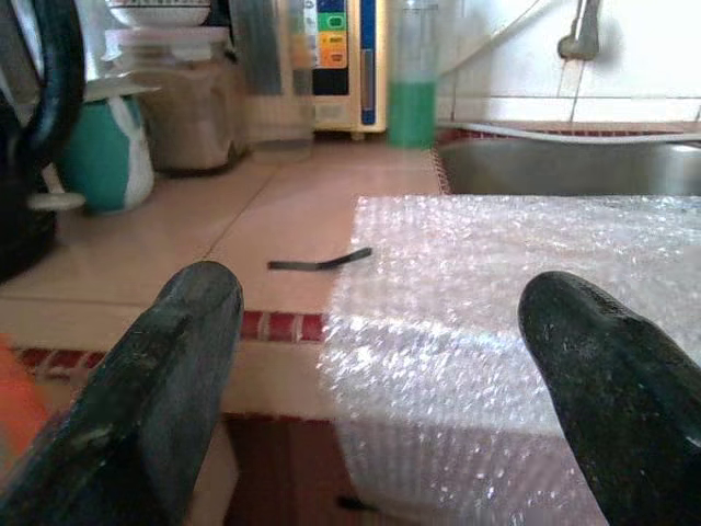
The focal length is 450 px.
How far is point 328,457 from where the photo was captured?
316 mm

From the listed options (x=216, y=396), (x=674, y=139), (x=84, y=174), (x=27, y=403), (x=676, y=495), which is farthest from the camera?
(x=674, y=139)

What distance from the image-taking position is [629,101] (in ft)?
2.301

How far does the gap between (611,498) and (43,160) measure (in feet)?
1.198

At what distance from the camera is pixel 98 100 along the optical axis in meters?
0.361

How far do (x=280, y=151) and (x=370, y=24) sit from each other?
0.183 meters

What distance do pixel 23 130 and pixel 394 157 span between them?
378 mm

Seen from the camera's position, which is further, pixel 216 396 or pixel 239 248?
pixel 239 248

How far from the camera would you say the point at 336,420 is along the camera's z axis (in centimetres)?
26.7

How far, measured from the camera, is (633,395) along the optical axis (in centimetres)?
6.6

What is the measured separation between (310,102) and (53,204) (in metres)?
0.325

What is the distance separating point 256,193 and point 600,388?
16.26 inches

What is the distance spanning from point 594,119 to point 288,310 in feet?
2.215

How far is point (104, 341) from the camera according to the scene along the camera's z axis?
0.257 meters

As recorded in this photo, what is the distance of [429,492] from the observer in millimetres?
332

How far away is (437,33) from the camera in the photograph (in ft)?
1.705

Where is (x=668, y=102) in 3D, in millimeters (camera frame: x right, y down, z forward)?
(503, -258, 698)

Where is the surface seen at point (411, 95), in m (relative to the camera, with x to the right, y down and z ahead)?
(0.070, -0.208, 0.544)

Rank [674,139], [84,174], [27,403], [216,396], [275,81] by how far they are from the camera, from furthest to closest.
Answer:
[674,139], [275,81], [84,174], [27,403], [216,396]

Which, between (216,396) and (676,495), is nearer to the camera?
(676,495)

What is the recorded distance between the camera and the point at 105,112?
364 millimetres

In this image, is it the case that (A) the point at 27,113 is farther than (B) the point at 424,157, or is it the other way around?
(B) the point at 424,157

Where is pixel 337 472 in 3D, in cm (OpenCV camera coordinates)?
(-1.3, 15.9, 33.3)
